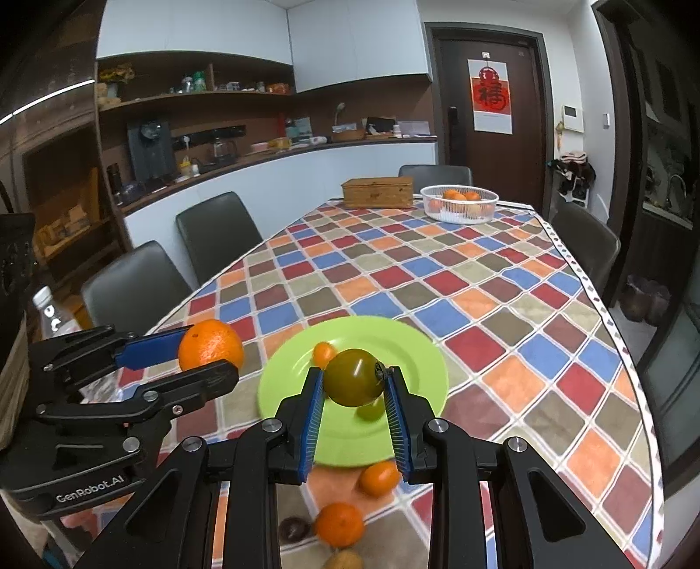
the move from the green fruit at [353, 378] to the green plate at [351, 439] in camera left/right, up/down, forward/back? Give it in centimetres. left by 0.3, down by 10.3, forward by 12.9
Is the green fruit at [353, 378] slimmer than 5 cm? Yes.
